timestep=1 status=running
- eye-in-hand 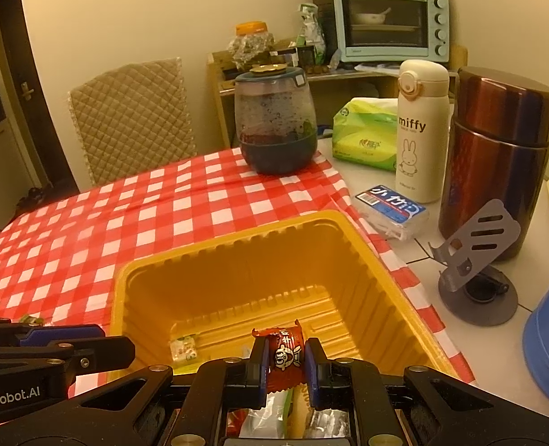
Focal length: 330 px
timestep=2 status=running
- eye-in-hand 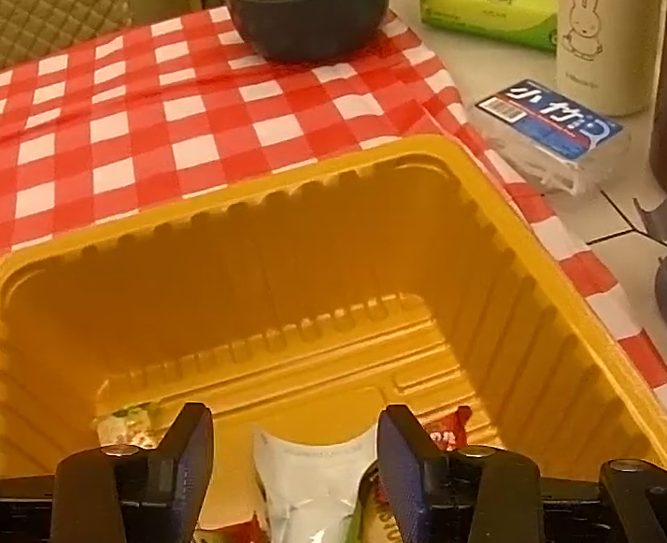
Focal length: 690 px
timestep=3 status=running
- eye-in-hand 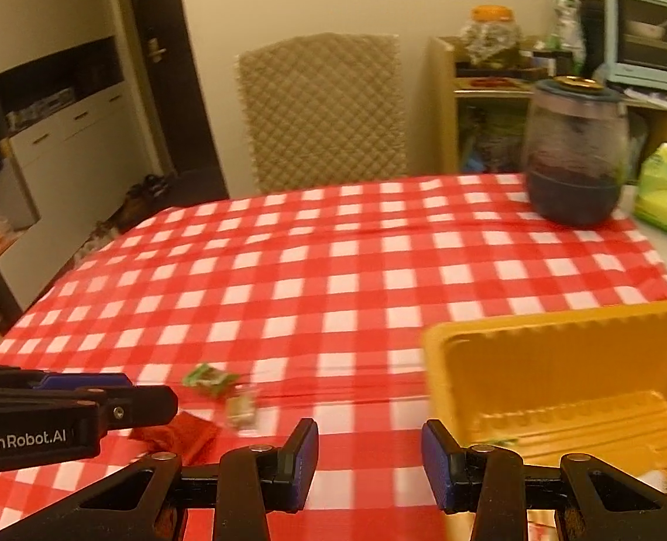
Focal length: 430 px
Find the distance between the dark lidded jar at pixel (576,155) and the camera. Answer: about 40.4 cm
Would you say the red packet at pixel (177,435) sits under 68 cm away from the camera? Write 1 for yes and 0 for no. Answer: 1
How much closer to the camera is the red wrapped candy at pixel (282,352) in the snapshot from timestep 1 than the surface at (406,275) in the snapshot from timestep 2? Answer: 19.7 cm
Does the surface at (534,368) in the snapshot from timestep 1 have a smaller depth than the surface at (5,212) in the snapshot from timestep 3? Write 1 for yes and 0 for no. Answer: 1
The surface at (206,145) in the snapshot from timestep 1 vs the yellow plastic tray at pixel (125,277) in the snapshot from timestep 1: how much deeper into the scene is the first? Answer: about 111.7 cm
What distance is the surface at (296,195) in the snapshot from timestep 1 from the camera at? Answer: about 46.6 cm
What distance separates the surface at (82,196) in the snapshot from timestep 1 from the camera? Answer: about 60.5 cm
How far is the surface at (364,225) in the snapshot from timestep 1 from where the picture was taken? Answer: about 38.1 cm
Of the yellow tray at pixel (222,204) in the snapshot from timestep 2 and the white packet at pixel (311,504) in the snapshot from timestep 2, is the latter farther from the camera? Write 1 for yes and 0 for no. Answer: 0
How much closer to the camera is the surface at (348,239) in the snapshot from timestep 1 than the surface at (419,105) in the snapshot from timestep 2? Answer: 15.5 cm
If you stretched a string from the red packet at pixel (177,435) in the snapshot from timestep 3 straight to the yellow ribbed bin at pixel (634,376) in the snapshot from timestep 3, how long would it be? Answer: about 32.8 cm
